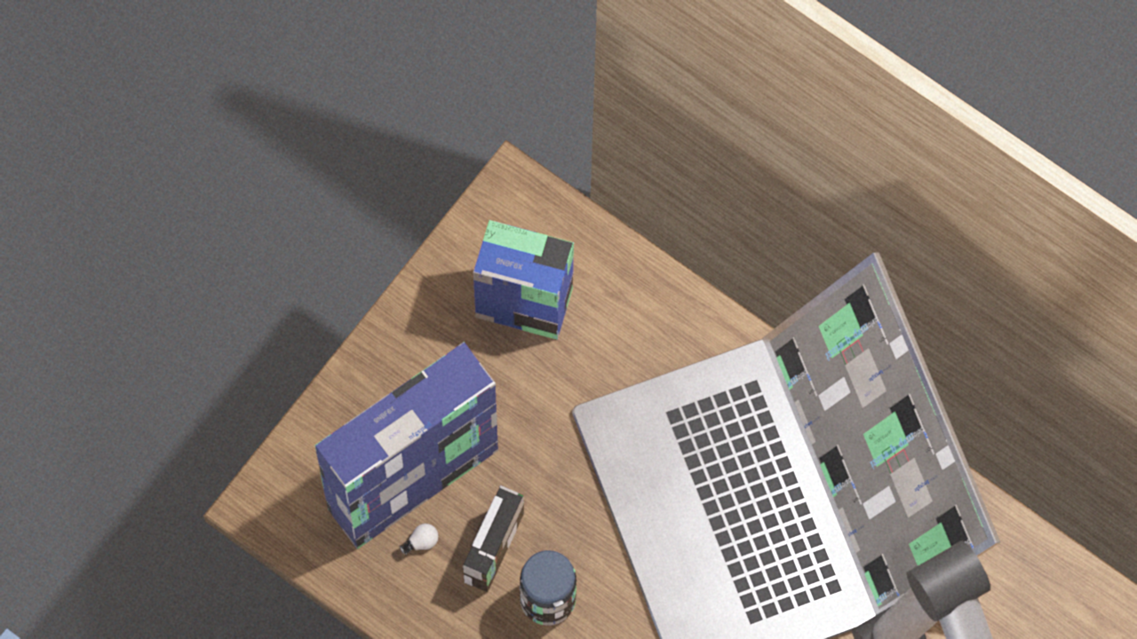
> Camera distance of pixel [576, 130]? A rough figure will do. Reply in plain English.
From the viewpoint of this photo, pixel [576, 130] is 5.2 m away.
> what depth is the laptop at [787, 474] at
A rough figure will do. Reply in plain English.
The laptop at [787, 474] appears at a camera distance of 4.3 m.
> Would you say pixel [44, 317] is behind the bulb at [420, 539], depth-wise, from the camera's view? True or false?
True
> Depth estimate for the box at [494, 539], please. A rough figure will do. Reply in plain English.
From where the picture was taken, the box at [494, 539] is about 4.2 m away.
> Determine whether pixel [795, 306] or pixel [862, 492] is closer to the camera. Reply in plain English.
Of pixel [795, 306] and pixel [862, 492], the camera is closer to pixel [862, 492].
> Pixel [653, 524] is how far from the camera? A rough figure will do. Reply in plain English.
From the viewpoint of this photo, pixel [653, 524] is 4.3 m away.
